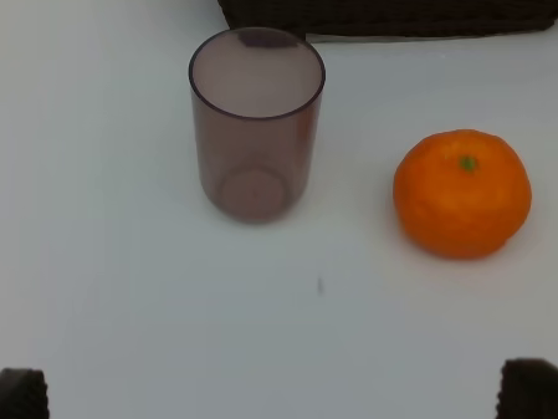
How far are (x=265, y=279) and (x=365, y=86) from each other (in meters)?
0.167

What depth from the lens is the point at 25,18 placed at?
20.92 inches

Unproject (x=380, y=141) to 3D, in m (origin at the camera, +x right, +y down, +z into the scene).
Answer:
(0.065, -0.044, 0.489)

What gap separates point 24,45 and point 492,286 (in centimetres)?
34.4

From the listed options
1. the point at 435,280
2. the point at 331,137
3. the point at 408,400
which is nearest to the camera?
the point at 408,400

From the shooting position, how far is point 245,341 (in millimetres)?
401

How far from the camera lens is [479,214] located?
40.4 centimetres

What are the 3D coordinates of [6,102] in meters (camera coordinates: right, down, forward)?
(-0.177, -0.069, 0.485)

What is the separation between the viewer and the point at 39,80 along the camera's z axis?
49.8 cm

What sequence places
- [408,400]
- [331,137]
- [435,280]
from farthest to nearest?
[331,137] > [435,280] > [408,400]

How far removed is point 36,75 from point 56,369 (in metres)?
0.213

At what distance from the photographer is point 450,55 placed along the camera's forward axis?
53.8cm

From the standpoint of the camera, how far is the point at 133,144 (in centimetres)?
47.3

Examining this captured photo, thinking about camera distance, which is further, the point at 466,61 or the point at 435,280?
the point at 466,61

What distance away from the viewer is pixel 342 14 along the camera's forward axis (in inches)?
20.24

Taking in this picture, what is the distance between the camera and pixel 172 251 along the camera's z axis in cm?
43.0

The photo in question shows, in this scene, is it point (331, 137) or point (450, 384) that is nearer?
point (450, 384)

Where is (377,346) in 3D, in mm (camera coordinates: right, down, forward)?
(52, 72, 404)

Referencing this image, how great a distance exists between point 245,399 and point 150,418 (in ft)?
0.156

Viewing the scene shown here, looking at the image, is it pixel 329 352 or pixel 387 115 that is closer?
pixel 329 352

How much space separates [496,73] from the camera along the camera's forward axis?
1.739ft

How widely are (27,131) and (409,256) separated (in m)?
0.248

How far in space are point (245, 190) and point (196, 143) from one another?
38mm
